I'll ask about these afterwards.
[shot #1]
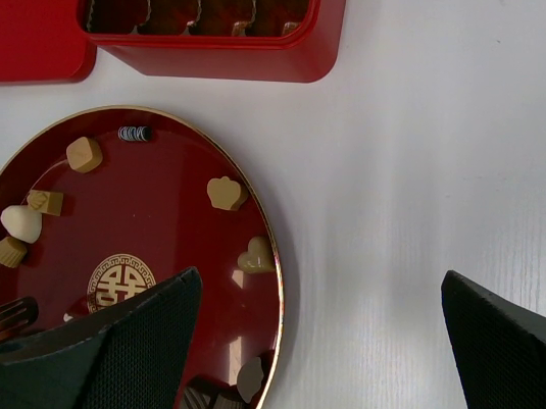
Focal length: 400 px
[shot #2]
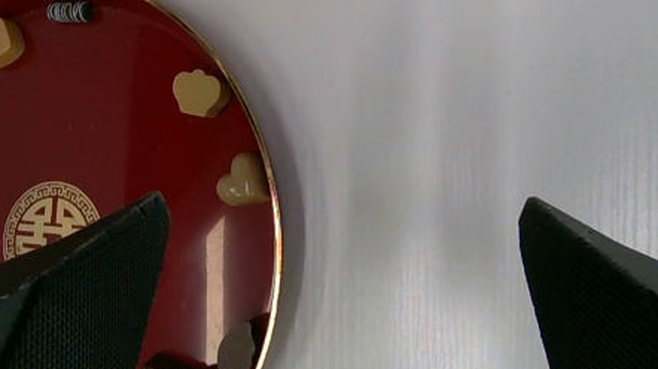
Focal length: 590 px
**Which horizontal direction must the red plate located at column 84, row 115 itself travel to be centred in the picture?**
Right.

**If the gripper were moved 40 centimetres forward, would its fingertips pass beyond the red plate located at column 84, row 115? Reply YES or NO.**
YES.

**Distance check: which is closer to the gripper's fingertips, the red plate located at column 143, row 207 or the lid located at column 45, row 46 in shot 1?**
The red plate.

